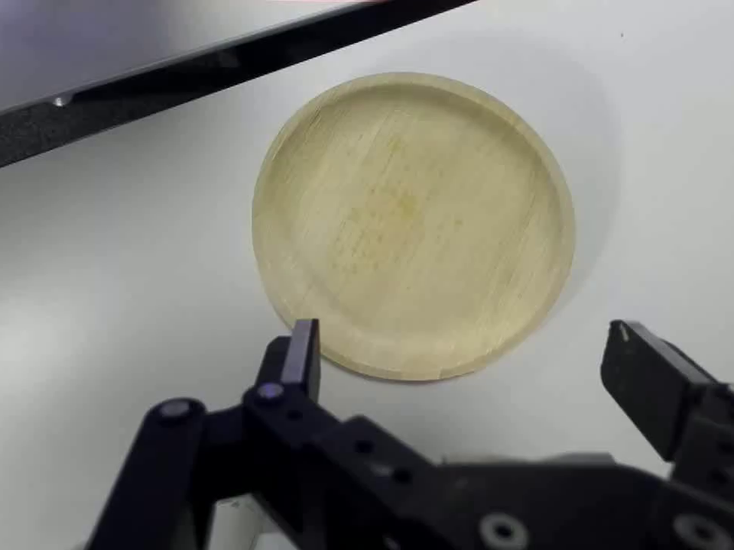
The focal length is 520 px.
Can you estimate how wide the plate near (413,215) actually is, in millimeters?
The plate near (413,215): about 257mm.

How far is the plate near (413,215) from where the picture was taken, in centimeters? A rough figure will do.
Close to 43cm.

